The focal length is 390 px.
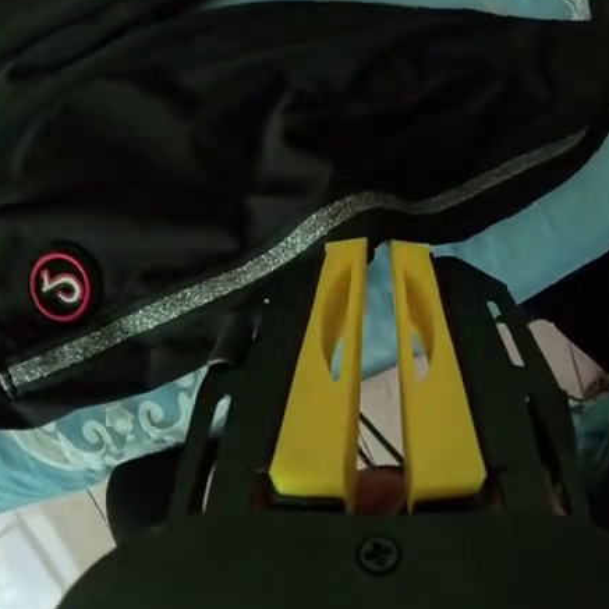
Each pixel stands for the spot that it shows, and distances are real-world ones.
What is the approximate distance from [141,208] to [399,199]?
0.17 m

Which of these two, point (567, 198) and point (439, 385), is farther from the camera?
point (567, 198)

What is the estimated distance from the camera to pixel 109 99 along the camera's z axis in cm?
22.9

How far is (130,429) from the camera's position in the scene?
23.8cm

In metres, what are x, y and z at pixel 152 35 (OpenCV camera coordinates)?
(-0.115, -0.180, 0.226)

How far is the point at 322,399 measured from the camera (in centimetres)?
7.9

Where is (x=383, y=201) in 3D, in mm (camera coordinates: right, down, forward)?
(51, -67, 245)

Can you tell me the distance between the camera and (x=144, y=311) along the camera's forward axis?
234mm

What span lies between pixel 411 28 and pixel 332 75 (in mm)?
87

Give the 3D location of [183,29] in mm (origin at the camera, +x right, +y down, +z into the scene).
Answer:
(-95, -188, 231)

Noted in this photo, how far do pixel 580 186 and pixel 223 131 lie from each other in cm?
30.1

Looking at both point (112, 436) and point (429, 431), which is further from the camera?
point (112, 436)

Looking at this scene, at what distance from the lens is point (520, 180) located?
0.867 ft

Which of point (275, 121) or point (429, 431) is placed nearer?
point (429, 431)

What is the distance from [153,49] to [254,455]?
27.3 centimetres

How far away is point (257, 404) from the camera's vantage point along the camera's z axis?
0.08m

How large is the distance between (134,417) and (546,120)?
39.1 centimetres

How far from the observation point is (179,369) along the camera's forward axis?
23.6 cm

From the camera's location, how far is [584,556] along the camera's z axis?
0.138 feet

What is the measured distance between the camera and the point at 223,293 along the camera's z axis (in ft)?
0.77

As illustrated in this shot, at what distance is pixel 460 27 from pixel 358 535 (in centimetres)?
36.4
